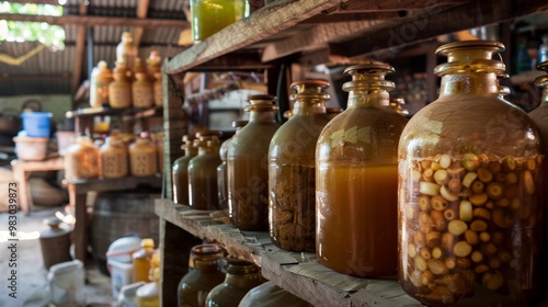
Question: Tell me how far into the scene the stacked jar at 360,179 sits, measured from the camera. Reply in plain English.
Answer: Depth: 4.3 feet.

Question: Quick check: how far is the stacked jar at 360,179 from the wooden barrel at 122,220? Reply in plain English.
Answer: That's roughly 11.5 feet.

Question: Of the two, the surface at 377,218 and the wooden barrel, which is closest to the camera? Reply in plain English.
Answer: The surface at 377,218 is closest.

